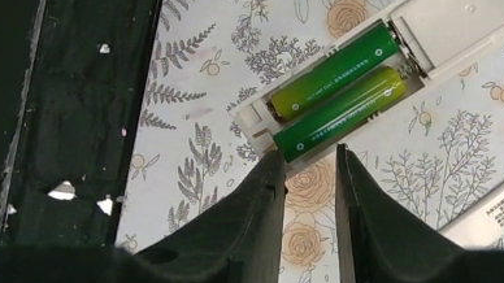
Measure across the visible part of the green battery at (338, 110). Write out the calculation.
Physical span: about 1.0 cm
Endpoints: (332, 100), (350, 129)
Apparent span = sqrt((350 - 332)^2 + (129 - 100)^2) = 34 px
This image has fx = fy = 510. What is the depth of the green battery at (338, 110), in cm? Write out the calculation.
Distance = focal length * physical span / apparent span = 510 * 1.0 / 34 = 15.0 cm
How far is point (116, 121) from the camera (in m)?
0.314
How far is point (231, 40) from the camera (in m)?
0.318
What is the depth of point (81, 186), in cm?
31.3
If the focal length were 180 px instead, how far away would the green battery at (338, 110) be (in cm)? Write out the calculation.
Distance = focal length * physical span / apparent span = 180 * 1.0 / 34 = 5.3 cm
